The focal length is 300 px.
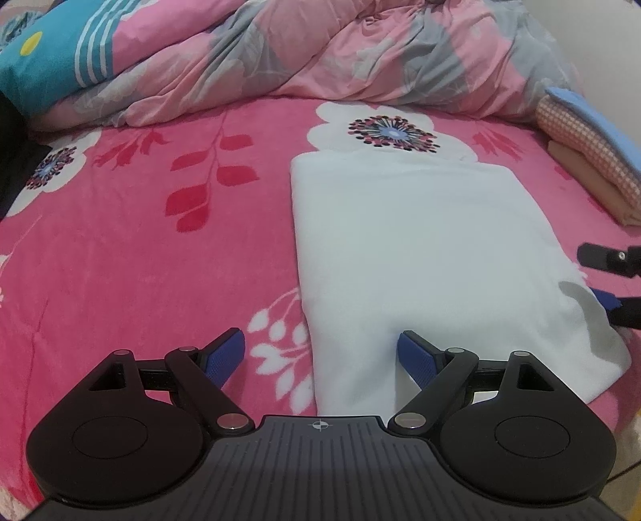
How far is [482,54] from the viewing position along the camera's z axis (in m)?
0.389

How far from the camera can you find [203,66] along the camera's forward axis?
370 mm

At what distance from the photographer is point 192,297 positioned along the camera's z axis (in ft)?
0.652

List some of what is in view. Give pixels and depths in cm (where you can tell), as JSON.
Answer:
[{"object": "pink flowered blanket", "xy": [160, 261], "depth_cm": 22.0}, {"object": "teal pillow", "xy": [48, 60]}, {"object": "white cloth", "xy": [416, 256], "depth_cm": 19.3}]

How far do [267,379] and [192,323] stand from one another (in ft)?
0.214

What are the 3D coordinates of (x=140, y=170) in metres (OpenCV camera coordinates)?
(-0.231, -0.117, 0.319)

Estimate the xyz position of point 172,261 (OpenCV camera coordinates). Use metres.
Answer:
(-0.120, -0.001, 0.221)

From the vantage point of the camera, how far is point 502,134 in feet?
1.489

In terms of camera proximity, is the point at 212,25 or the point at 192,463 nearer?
the point at 192,463

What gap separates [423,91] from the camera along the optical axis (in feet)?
1.414

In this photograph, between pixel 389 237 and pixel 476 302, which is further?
pixel 389 237

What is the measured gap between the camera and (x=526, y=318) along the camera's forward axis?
16.2 cm

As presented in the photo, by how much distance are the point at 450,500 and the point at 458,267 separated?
6.78 inches

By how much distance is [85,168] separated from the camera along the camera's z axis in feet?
1.092

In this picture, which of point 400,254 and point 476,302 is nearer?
point 476,302

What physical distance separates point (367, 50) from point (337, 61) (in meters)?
0.057

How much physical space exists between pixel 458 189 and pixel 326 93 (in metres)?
0.322

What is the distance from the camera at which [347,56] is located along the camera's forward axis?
42.5 cm
